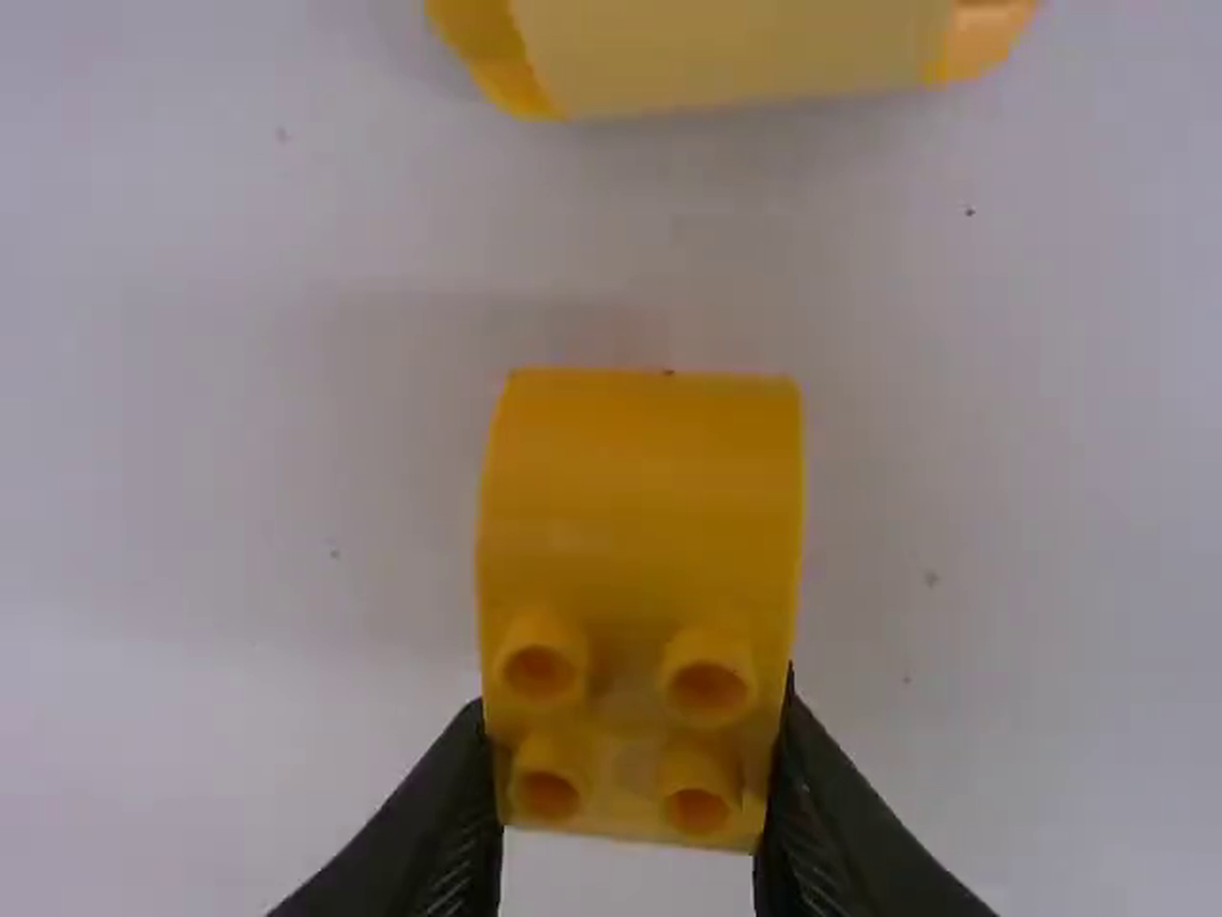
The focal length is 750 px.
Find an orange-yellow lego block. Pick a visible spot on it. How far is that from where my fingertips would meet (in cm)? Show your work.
Where the fingertips would meet: at (631, 736), depth ≈ 9.5 cm
Orange-yellow lego block: at (638, 562), depth ≈ 7.4 cm
Forward = object depth - fingertip depth = 7.4 - 9.5 = -2.1 cm
Right of the fingertips ≈ 0.1 cm
Down from the fingertips ≈ -2.5 cm
Total distance = √(forward² + right² + down²) = √((-2.1)² + 0.1² + (-2.5)²) = 3.3 cm
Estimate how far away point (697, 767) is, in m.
0.078
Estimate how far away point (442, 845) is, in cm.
6.4
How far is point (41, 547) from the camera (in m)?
0.137
